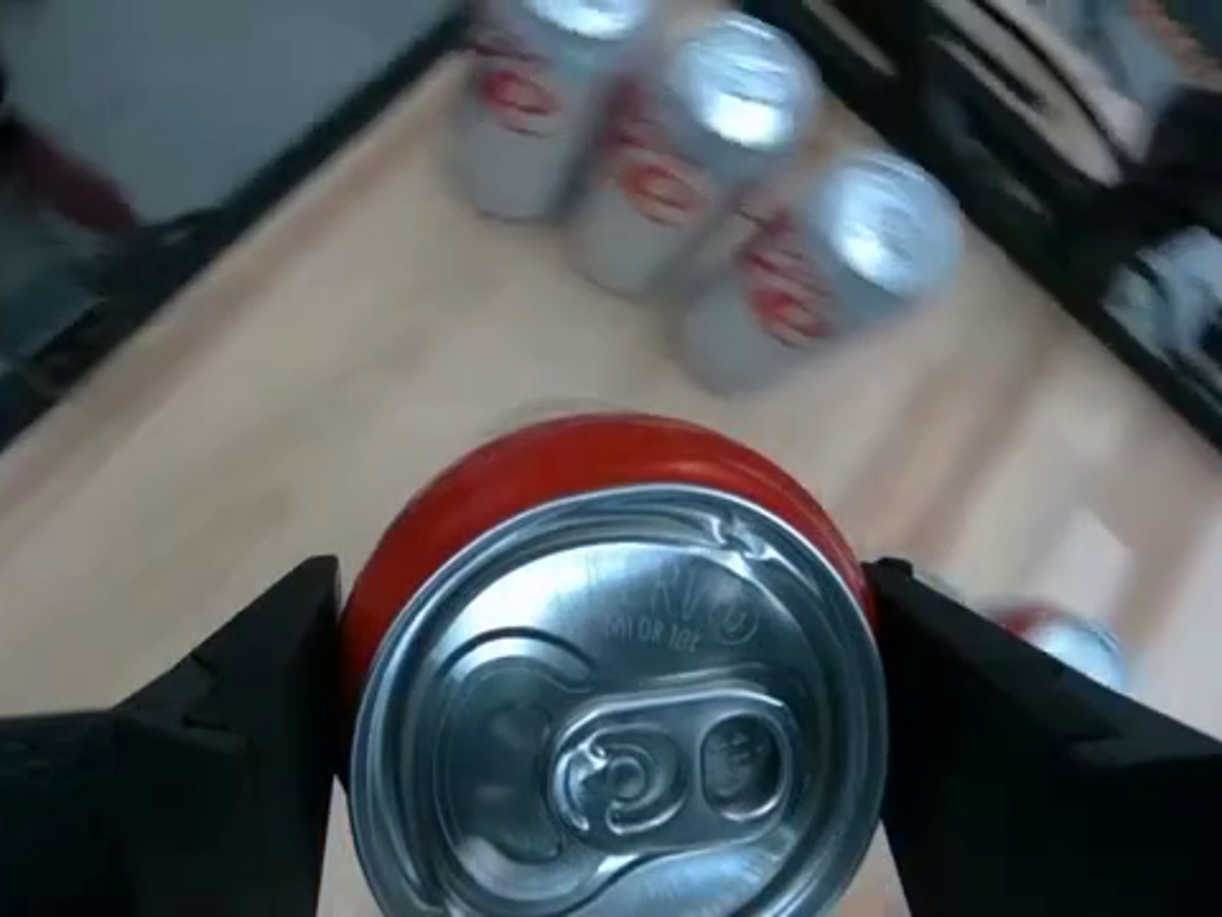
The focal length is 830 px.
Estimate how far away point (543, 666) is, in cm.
8.2
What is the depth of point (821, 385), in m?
0.469
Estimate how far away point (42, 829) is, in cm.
3.3
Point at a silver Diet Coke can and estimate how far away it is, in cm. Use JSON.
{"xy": [841, 258], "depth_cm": 29.4}
